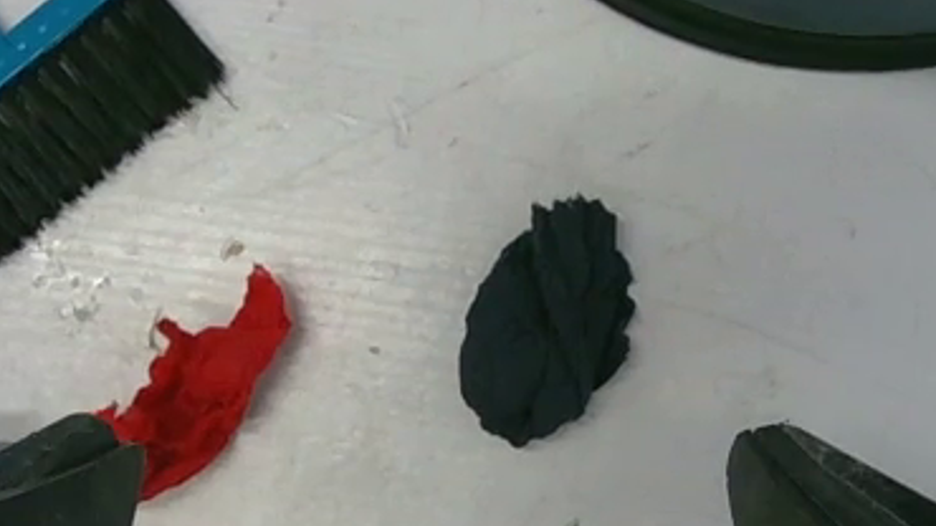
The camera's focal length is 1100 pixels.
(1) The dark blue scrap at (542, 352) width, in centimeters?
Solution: 3.8
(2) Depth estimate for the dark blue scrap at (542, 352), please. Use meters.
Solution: 0.255
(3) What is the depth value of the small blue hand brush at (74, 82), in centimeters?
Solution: 27.5
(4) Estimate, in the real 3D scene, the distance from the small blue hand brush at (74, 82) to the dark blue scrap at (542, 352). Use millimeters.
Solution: 135
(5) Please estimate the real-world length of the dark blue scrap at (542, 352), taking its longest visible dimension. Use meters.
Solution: 0.056
